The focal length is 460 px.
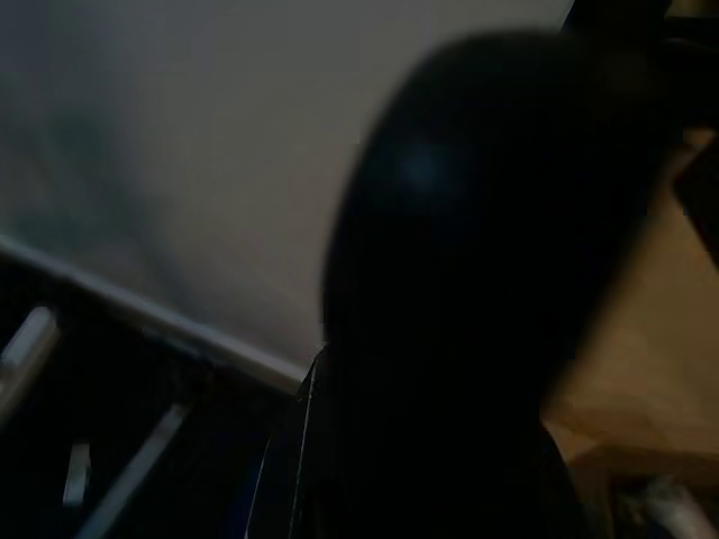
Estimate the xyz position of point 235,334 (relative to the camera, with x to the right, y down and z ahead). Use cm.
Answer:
(-17.4, 10.6, 66.4)

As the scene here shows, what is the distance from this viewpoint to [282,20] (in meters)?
0.309

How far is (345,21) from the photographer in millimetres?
292

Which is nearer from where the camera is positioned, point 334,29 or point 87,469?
point 334,29

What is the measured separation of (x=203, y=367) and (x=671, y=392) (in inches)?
32.67

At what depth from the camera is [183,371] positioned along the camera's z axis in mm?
723

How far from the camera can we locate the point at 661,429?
79.0cm

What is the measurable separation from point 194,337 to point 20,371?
22.2 cm

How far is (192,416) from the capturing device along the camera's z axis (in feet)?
2.241

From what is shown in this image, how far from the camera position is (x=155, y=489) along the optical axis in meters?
0.618

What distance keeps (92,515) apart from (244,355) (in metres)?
0.274

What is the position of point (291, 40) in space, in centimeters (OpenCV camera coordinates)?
(-4.4, -15.4, 31.7)

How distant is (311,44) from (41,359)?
0.593 metres

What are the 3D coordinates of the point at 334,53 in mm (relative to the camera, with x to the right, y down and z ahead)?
(-14, -142, 309)

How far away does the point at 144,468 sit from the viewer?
63.2cm

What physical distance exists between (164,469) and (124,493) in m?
0.054

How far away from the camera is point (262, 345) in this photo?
0.654 m

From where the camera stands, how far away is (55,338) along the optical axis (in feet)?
2.146

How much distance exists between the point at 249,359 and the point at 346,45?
503 millimetres
